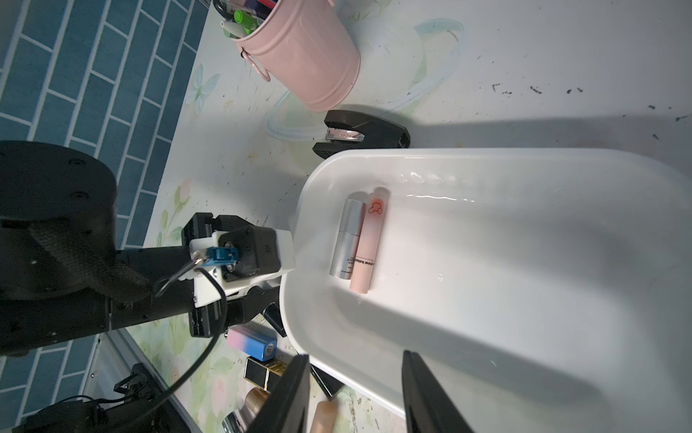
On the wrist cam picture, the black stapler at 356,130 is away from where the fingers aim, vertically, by 6 centimeters up.
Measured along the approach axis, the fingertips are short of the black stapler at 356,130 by 21 centimeters.
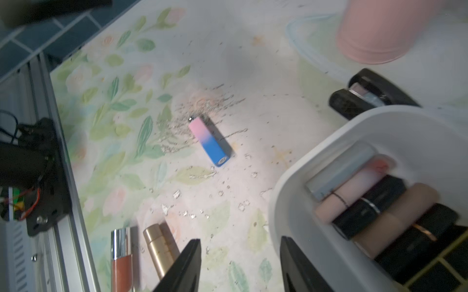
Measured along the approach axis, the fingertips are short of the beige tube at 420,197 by 5 centimeters.
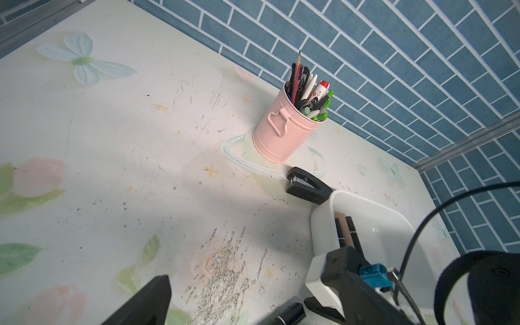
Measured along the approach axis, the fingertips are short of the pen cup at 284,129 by 25 centimeters.
